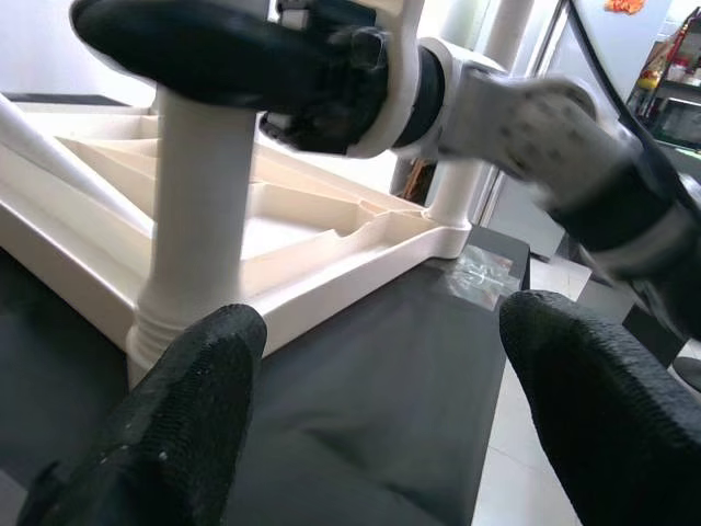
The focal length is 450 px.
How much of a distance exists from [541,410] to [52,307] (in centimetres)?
27.8

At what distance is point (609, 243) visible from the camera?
229mm

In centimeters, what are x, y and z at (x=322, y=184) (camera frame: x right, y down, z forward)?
(-3.4, -8.7, 51.4)

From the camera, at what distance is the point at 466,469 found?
237 mm

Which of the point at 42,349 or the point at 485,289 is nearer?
the point at 42,349

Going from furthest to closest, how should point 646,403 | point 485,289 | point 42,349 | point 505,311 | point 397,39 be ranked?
point 485,289
point 42,349
point 397,39
point 505,311
point 646,403

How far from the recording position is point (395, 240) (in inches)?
18.11

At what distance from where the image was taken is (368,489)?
213 millimetres

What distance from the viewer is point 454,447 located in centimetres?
25.0

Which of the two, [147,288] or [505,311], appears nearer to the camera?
[505,311]

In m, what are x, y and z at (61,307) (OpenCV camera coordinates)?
(-0.172, 0.028, 0.264)

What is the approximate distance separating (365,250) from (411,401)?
18.6 centimetres

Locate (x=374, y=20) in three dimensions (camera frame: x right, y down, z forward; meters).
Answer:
(0.008, -0.089, 0.166)

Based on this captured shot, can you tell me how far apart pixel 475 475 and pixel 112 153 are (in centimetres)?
37.2

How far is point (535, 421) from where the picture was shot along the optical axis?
3.36 inches

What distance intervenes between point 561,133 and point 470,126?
0.042 metres

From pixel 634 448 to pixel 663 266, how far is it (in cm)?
20.2

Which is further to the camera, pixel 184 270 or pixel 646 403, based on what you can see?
pixel 184 270

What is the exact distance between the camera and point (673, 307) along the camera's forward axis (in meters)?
0.233

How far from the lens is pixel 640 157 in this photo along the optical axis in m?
0.208

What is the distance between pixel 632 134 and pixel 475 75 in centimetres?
8.1

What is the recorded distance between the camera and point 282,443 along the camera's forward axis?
221 mm

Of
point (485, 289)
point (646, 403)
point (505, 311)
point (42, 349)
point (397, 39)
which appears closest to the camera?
point (646, 403)
